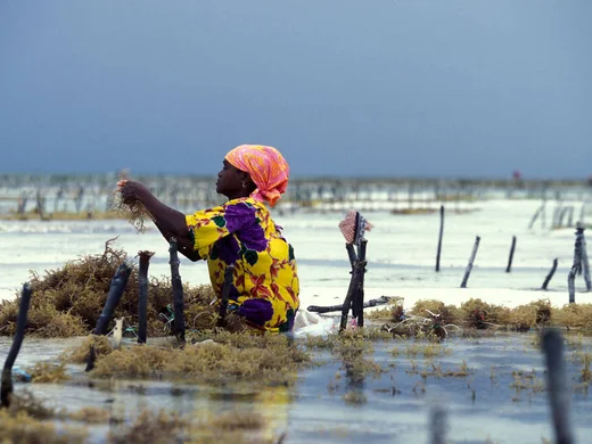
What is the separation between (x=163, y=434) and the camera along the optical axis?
9262 mm

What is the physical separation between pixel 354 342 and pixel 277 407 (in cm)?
451

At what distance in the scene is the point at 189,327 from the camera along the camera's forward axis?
15886mm

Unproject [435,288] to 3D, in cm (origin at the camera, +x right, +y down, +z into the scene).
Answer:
(186, 89, 2609)

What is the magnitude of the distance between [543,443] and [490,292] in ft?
49.2

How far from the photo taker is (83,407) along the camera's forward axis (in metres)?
10.5

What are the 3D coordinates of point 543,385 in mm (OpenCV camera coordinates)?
(1577, 1040, 12454)

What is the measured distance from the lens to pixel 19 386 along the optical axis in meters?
11.6

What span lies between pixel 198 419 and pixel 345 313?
6.29m

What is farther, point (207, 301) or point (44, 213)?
point (44, 213)

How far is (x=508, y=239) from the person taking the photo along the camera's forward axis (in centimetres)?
5363

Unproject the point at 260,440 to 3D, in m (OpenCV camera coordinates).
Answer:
(-0.17, 1.02, 9.19)

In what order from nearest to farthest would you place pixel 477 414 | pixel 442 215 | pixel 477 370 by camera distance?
pixel 477 414, pixel 477 370, pixel 442 215

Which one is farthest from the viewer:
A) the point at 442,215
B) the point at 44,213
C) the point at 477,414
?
the point at 44,213

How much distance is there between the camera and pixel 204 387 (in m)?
11.9

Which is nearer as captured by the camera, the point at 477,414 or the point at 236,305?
the point at 477,414

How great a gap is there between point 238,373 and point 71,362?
1.25 m

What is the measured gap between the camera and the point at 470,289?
25247 millimetres

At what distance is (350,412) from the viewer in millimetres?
10830

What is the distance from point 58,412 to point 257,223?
5258 millimetres

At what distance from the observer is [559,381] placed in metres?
6.96

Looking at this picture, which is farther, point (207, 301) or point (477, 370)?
point (207, 301)

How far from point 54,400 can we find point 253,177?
4.81 m
